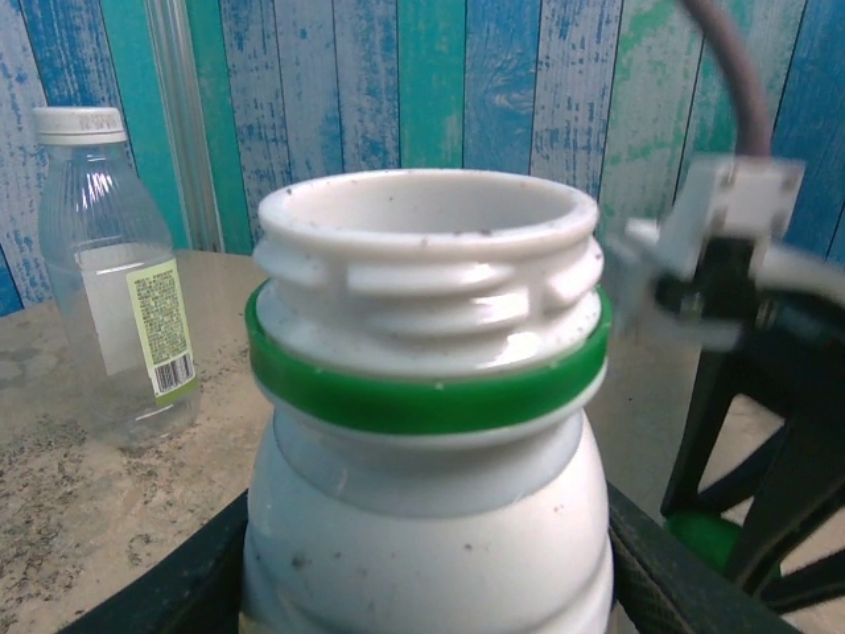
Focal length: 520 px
1. If this image were rotated 180 degrees, which side of the cap at column 60, row 126 would the gripper be on, left or right?
left
2. If the cap at column 60, row 126 switched sides relative to the gripper, would it end up on the camera's left?
no
